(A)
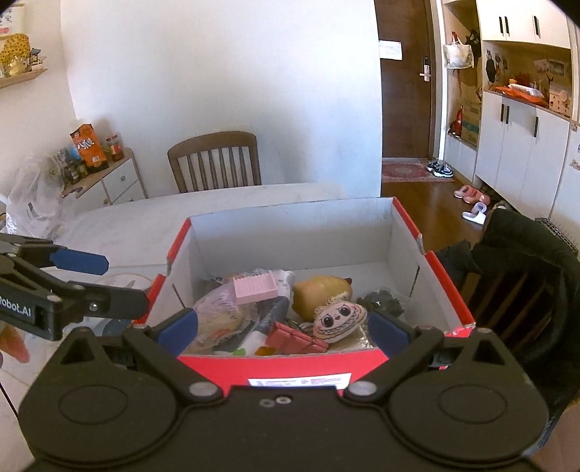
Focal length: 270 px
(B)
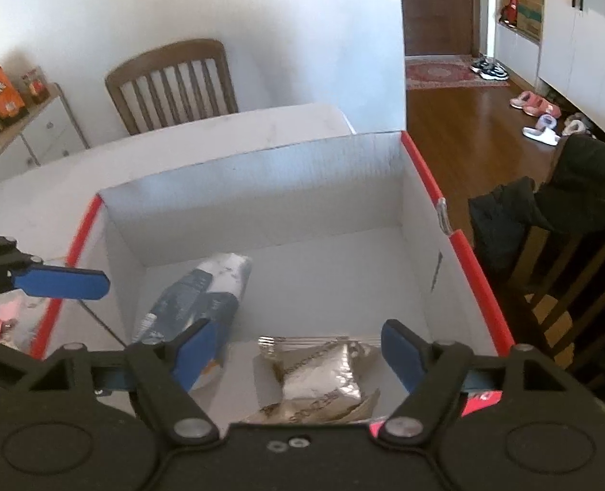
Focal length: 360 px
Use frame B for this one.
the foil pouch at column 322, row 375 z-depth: 21 cm.
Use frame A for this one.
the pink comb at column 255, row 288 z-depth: 28 cm.
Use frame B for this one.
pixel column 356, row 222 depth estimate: 34 cm.
